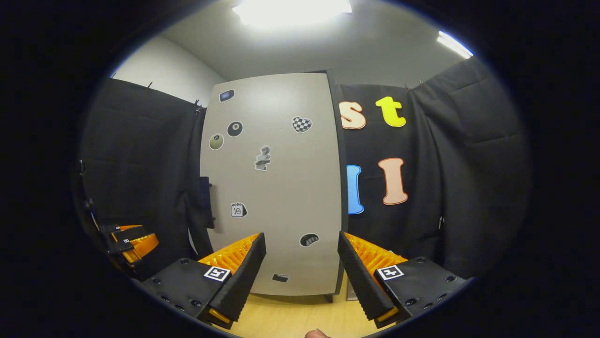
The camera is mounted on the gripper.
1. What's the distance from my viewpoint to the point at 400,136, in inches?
From where the picture was taken, the point at 400,136 is about 29.5 inches away.
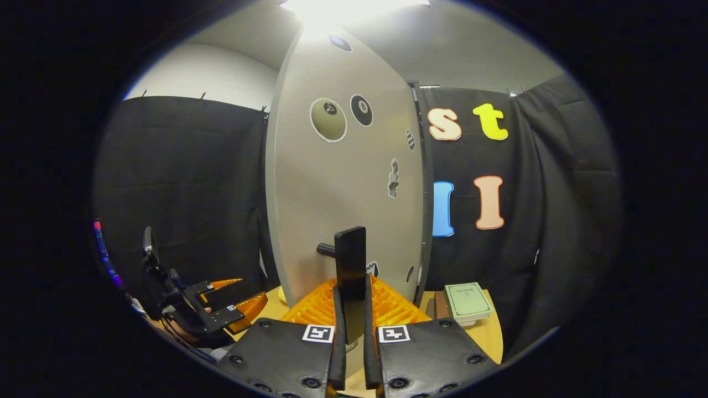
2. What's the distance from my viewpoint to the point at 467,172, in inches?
From where the picture was taken, the point at 467,172 is about 28.7 inches away.
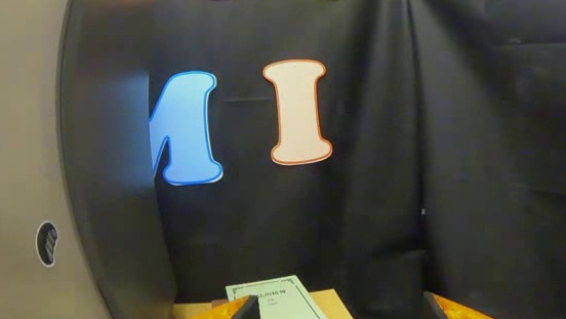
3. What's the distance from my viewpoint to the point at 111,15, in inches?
From where the picture was taken, the point at 111,15 is about 13.4 inches away.
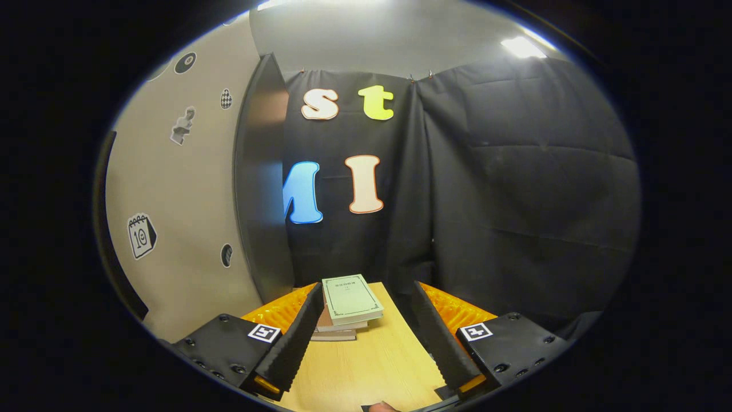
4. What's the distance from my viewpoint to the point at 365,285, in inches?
From where the picture was taken, the point at 365,285 is about 22.5 inches away.
